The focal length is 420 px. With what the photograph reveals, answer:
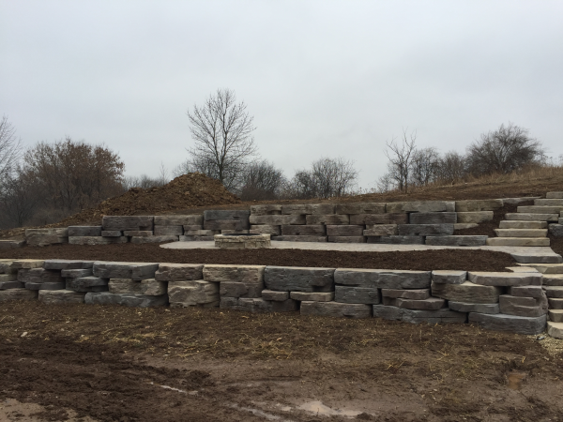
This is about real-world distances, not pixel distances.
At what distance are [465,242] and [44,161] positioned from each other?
80.1ft

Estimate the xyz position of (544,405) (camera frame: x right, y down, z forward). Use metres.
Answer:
(2.09, 1.54, 3.36)

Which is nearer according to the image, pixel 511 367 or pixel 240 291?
pixel 511 367

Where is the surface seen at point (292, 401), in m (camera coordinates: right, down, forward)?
(0.09, 1.58, 3.50)

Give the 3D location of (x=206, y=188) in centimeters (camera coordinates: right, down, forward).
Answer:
(-263, -78, 1494)

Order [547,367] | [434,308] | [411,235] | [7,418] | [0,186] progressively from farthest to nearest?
[0,186], [411,235], [434,308], [547,367], [7,418]

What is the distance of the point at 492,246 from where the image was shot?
8.05 m

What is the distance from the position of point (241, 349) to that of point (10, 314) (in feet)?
13.7

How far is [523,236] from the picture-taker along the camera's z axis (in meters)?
8.33

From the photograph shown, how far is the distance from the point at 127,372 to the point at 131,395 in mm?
606

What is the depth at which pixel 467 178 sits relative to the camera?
1670 cm

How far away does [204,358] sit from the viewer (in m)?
4.54

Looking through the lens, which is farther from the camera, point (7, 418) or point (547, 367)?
point (547, 367)

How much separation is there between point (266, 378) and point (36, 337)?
3.36 m

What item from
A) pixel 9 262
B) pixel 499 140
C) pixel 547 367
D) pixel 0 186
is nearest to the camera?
pixel 547 367

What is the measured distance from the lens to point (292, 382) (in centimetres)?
389

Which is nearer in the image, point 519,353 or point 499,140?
point 519,353

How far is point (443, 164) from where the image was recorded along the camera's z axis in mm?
30219

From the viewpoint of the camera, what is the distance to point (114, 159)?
27016mm

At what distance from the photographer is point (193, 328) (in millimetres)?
5500

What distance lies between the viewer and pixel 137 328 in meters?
5.60

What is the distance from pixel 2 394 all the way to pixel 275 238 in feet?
22.5

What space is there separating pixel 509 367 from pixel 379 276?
1.89m
